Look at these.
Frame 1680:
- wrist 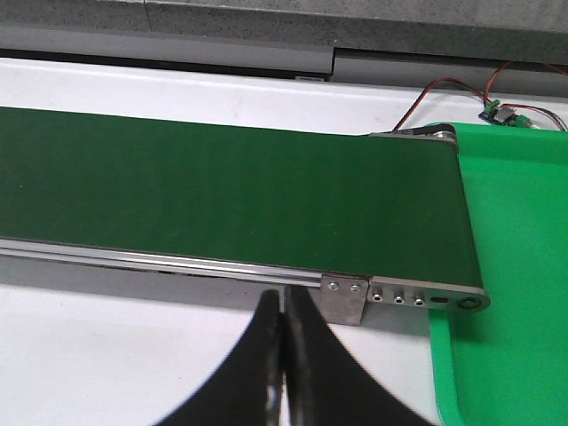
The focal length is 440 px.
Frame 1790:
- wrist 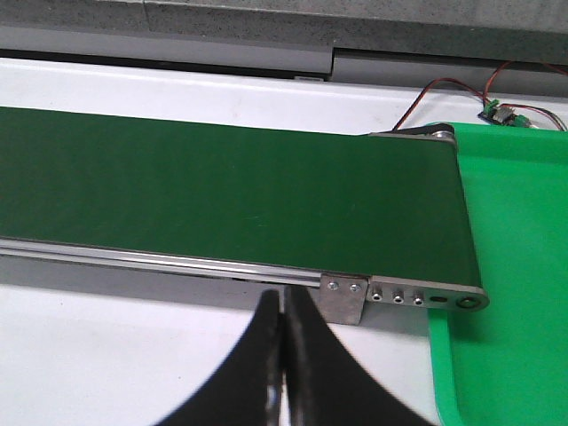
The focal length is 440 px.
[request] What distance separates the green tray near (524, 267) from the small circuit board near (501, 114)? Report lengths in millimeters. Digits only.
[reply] 202
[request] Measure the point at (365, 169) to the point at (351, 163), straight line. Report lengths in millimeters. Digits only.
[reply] 12
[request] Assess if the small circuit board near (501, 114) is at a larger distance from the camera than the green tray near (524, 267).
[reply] Yep
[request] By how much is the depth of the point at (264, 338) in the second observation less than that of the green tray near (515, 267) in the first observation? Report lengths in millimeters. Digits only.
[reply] 293
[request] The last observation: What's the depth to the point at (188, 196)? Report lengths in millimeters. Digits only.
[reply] 350
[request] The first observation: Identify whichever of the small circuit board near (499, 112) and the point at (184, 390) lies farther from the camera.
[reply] small circuit board near (499, 112)
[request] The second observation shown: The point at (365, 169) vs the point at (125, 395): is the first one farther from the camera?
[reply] Yep
